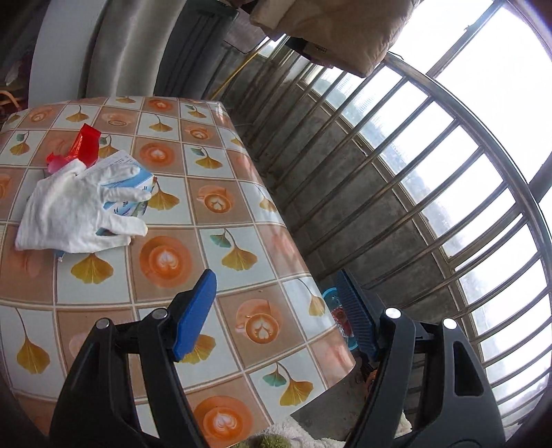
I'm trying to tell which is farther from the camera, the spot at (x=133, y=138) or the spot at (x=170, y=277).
The spot at (x=133, y=138)

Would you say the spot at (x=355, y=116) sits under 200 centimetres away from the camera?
Yes

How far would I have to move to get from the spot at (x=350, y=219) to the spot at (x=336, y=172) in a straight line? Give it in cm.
30.0 centimetres

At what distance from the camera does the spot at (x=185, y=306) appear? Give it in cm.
7.9 centimetres

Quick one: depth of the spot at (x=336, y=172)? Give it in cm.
107.1 centimetres

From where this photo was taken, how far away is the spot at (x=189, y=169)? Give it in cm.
33.8 centimetres

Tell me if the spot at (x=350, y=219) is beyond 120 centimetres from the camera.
No

